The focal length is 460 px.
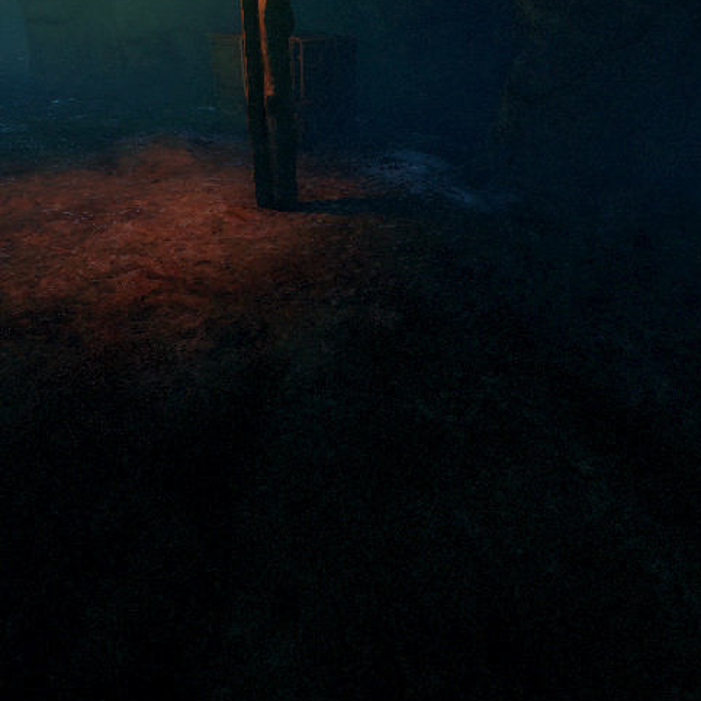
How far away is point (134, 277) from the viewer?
4584 millimetres

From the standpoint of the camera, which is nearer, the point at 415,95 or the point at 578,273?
the point at 578,273

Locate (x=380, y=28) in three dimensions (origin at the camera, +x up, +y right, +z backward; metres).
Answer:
(7.48, 0.70, -10.53)

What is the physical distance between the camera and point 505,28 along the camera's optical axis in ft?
28.1

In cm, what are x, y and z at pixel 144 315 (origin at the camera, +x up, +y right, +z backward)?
(32, -183, -410)

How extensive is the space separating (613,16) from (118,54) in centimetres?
1106

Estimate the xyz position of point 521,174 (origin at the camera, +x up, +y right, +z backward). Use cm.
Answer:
(270, 261, -703)

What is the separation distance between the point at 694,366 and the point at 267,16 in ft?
17.4

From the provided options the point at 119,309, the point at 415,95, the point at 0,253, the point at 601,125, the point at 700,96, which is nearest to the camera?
the point at 119,309

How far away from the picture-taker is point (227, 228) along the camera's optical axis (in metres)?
5.52

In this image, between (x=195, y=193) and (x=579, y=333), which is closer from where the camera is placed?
(x=579, y=333)

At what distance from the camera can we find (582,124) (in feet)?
21.8

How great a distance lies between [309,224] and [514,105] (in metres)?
3.78

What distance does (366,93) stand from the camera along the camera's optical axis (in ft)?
36.7

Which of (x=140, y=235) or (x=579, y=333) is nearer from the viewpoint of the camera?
(x=579, y=333)

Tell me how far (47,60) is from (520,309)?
517 inches

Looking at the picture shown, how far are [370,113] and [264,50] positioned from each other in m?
6.71

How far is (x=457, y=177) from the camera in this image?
7.66 m

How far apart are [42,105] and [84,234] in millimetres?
8210

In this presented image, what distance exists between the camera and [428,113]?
1004cm

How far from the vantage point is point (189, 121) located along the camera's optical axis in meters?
10.2

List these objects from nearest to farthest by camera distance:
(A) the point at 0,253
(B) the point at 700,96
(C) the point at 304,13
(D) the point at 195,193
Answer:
(A) the point at 0,253
(D) the point at 195,193
(B) the point at 700,96
(C) the point at 304,13

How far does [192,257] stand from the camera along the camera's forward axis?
4950 millimetres
